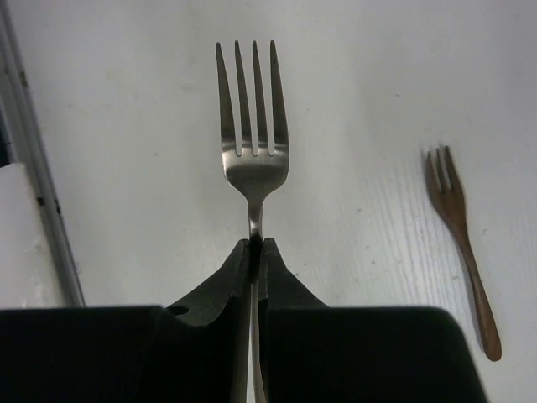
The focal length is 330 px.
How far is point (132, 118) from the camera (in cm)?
30.1
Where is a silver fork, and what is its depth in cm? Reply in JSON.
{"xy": [253, 160], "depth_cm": 13.4}
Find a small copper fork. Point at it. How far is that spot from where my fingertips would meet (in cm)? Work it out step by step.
Where the fingertips would meet: pixel (258, 247), depth ≈ 14.9 cm
Small copper fork: pixel (457, 227), depth ≈ 25.1 cm
Ahead = object depth - fingertip depth = 25.1 - 14.9 = 10.2 cm
Right of the fingertips ≈ 14.8 cm
Down from the fingertips ≈ -0.1 cm
Straight-line distance = √(ahead² + right² + down²) = √(10.2² + 14.8² + (-0.1)²) = 18.0 cm
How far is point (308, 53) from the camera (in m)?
0.264
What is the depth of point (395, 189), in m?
0.258
